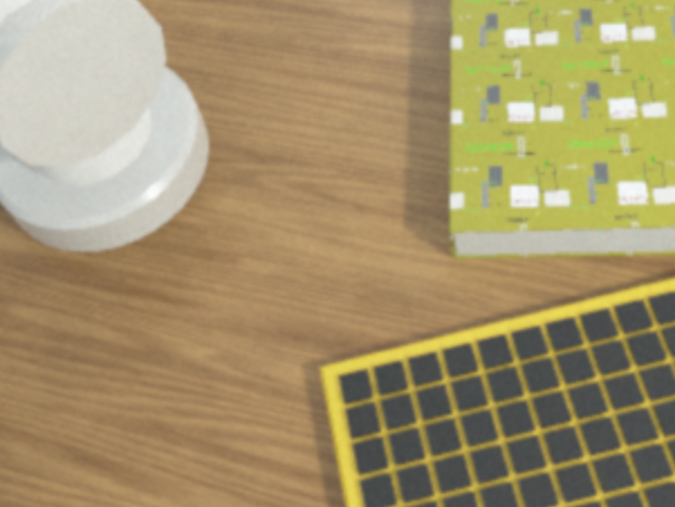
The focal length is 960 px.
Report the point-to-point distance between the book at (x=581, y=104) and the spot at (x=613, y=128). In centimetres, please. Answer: 2.5 cm
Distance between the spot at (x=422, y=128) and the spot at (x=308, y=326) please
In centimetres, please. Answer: 15.1 cm
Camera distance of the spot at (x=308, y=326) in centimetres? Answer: 55.6 cm
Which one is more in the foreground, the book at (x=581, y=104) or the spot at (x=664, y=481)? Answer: the spot at (x=664, y=481)
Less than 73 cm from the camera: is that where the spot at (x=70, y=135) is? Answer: yes
